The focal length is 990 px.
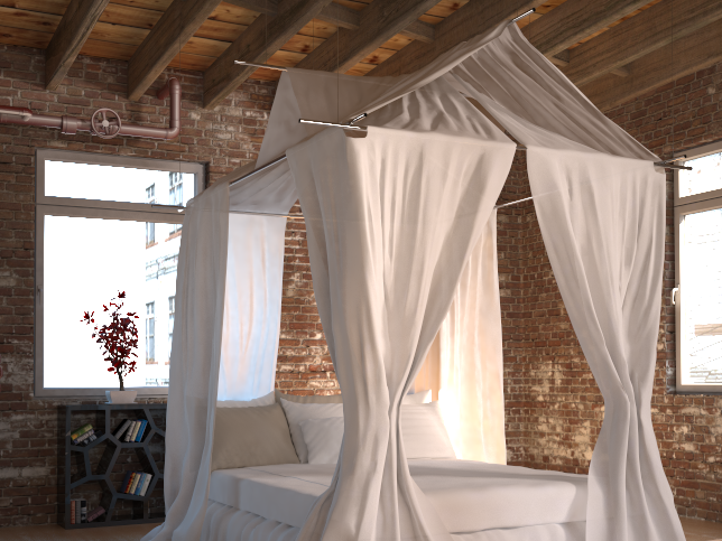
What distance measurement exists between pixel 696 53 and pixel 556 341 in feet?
8.46

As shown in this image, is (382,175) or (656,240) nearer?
(382,175)

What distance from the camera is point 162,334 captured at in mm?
7444

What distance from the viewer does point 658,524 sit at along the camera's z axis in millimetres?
4798

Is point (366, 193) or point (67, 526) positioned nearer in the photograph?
point (366, 193)

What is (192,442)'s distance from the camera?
18.8 feet

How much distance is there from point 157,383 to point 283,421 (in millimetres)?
1658

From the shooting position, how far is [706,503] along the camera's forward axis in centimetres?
687

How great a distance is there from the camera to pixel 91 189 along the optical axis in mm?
7315

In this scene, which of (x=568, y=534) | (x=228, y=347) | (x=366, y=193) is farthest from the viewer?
(x=228, y=347)

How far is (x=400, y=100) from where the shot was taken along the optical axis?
16.2 ft

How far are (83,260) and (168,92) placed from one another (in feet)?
4.52

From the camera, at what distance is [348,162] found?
13.8ft

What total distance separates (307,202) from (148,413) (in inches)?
117

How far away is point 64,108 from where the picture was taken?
23.6 ft

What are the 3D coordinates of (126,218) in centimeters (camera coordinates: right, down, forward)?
(-175, -38, 740)

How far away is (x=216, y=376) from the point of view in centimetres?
540

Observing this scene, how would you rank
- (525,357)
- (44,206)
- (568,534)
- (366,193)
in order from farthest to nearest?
(525,357)
(44,206)
(568,534)
(366,193)

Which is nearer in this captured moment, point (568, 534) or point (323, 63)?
point (568, 534)

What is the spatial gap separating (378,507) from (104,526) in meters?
3.23

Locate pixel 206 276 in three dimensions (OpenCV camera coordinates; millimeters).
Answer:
(-895, 35, 5751)

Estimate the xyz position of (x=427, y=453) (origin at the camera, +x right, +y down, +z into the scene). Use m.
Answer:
(0.44, 1.20, 6.41)

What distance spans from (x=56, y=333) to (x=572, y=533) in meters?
4.09
